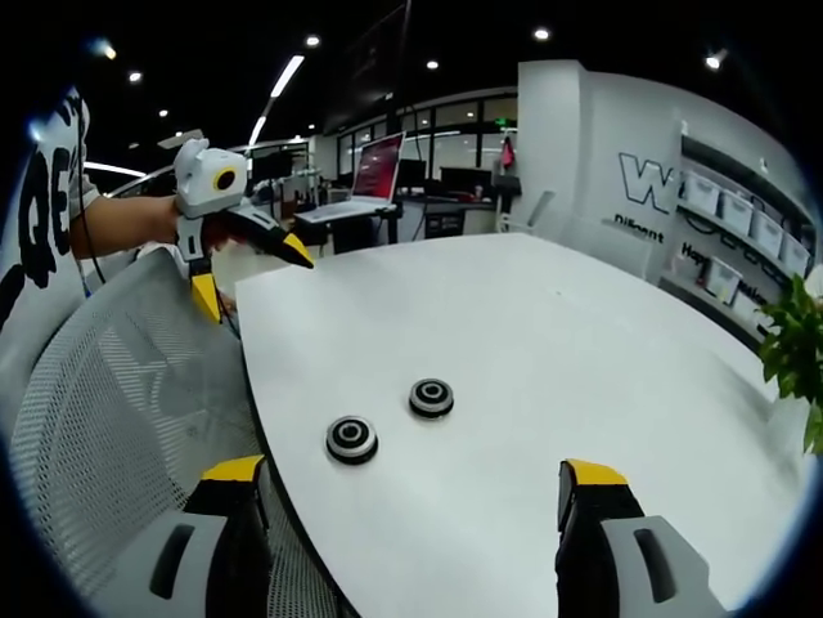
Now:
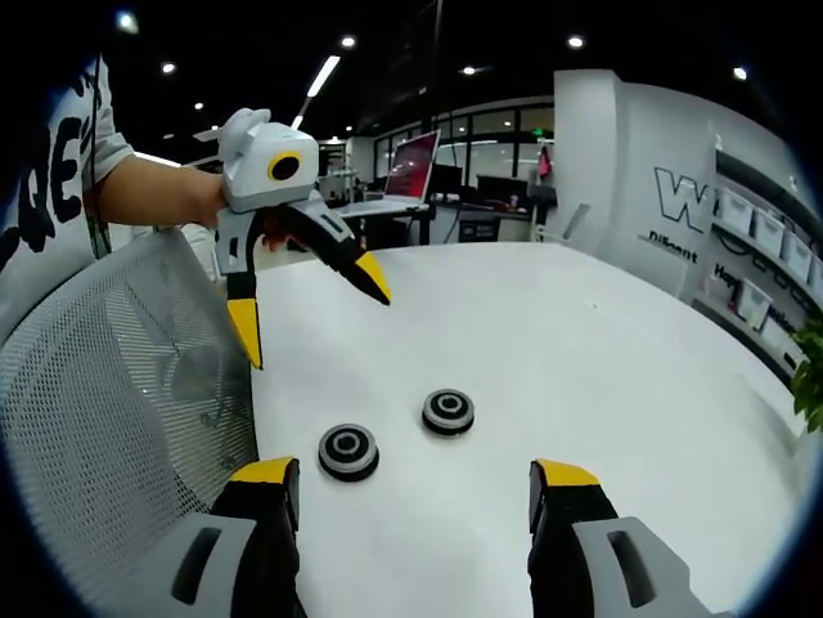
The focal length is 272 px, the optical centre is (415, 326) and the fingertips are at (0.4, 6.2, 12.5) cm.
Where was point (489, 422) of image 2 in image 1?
[469, 406]
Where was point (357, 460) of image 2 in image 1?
[360, 445]
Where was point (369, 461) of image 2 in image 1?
[371, 446]
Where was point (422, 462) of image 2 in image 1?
[413, 443]
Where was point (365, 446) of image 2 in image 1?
[366, 433]
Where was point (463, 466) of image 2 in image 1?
[449, 445]
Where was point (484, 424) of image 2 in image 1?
[464, 407]
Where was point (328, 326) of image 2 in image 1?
[309, 329]
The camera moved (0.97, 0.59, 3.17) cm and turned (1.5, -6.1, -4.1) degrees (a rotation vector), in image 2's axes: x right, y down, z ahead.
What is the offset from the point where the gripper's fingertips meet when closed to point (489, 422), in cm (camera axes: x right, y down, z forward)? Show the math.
Same point in image 1: (469, 406)
Lens distortion: small
Without the rotation = (469, 406) rotated by (-1.5, 6.1, 4.1) degrees = (494, 421)
Disparity in x = 494 − 489 = 5 px, too small to triangulate
Depth by eye ≈ 22.2 cm
Right of the camera ≈ 6.5 cm
Down from the camera ≈ 8.5 cm
From the fingertips = (right, down, depth) − fingertips = (6.5, 8.5, 22.2) − (0.4, 6.2, 12.5) = (6.1, 2.3, 9.7) cm
Is that point where the fingertips would close? no
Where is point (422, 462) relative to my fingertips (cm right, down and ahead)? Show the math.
Same point in image 1: (413, 443)
Lens distortion: too large to triangulate
Depth by eye ≈ 18.5 cm
Right of the camera ≈ 0.5 cm
Down from the camera ≈ 10.2 cm
From the fingertips = (right, down, depth) − fingertips = (0.5, 10.2, 18.5) − (0.4, 6.2, 12.5) = (0.1, 4.0, 6.0) cm
Is that point where the fingertips would close? no
